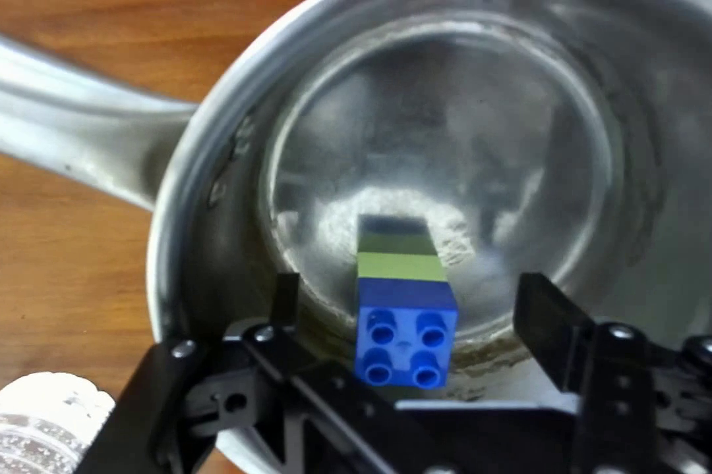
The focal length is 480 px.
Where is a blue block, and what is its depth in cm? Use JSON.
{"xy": [408, 315], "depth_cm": 14.5}
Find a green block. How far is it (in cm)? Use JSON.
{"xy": [379, 265], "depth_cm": 17.1}
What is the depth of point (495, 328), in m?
0.192
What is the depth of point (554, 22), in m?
0.143
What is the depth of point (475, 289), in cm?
18.9
